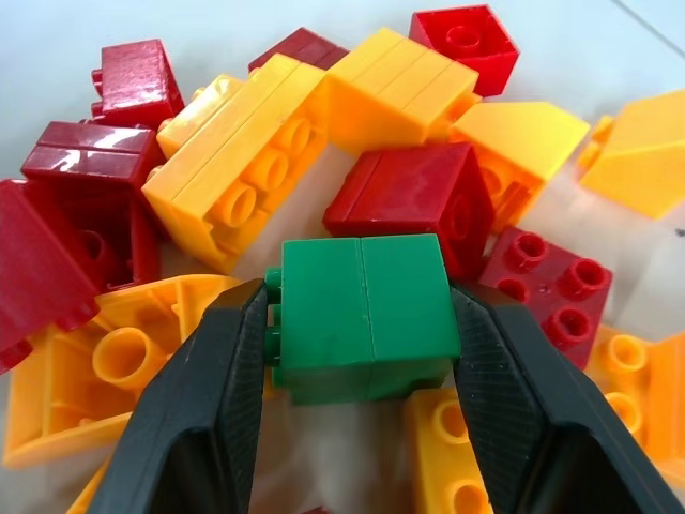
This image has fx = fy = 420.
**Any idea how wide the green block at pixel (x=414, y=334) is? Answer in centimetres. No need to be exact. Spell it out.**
two centimetres

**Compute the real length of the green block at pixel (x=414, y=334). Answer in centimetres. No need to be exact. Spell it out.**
three centimetres

